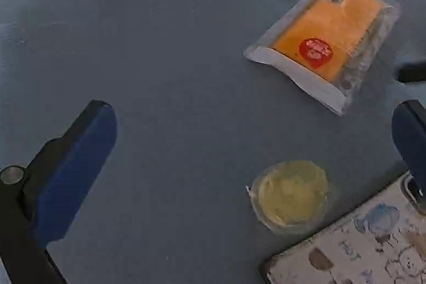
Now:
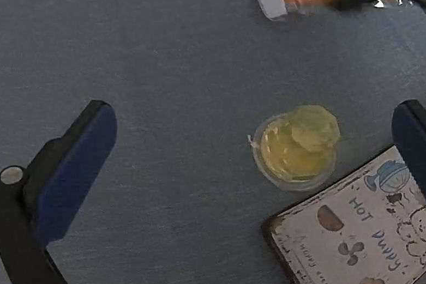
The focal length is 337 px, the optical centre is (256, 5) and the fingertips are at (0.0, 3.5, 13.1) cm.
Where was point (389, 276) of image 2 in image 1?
out of view
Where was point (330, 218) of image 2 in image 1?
[321, 259]
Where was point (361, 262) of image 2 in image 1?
out of view
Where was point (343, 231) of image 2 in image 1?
[333, 270]
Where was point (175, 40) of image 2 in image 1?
[175, 100]
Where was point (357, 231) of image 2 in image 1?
[345, 270]
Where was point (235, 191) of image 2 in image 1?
[232, 236]
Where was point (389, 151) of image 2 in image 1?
[379, 195]
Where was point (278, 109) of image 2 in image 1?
[273, 161]
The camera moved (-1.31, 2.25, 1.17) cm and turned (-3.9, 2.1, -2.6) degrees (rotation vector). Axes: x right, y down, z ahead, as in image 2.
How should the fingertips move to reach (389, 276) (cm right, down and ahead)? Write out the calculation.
In image 1: out of view, so can't triangulate
Estimated depth ≈ 11.4 cm
Right of the camera ≈ 6.5 cm
Down from the camera ≈ 13.2 cm
Offset = (right, down, depth) - fingertips = (6.5, 13.2, 11.4) - (0.0, 3.5, 13.1) = (6.5, 9.7, -1.7) cm
Between the fingers? no
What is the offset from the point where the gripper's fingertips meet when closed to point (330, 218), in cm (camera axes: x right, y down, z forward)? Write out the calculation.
In image 1: (321, 259)
Lens distortion: large, but it mostly cancels out here
Corrected for the turn = (321, 259) rotated by (3.9, -2.1, 2.6) degrees = (295, 226)
Shift in x = 295 - 330 = -35 px
Pixels from centre = 295 - 256 = 39 px
Depth = (focal length · move right - pixels from centre · move ahead) / shift = (337 · (-1.31) - 39 · 1.17) / (-35) = (-441.47 - 45.63) / (-35) = -487.1 / (-35) = 13.9 cm
Right of the camera ≈ 3.7 cm
Down from the camera ≈ 10.5 cm
Offset = (right, down, depth) - fingertips = (3.7, 10.5, 13.9) - (0.0, 3.5, 13.1) = (3.7, 7.0, 0.8) cm
Between the fingers? no
